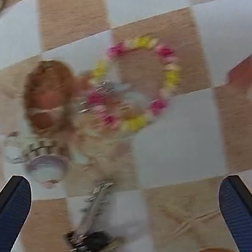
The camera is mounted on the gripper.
[request] Tell me whether the point at (222, 59) is closer to the camera than the point at (102, 150).
[reply] Yes
[request] How far does the camera sit from the dark hair clip at (92, 243)? (in centimeters)
[reply] Around 21.1 centimetres.
[request] Is the point at (25, 45) further away from the camera than the point at (159, 16)?
[reply] Yes
[request] For this image, is the point at (212, 121) less than 10 centimetres away from the camera?
[reply] No
[request] How far from the camera would you say the point at (167, 111) is? (in centimeters)
[reply] I'd estimate 19.8 centimetres.
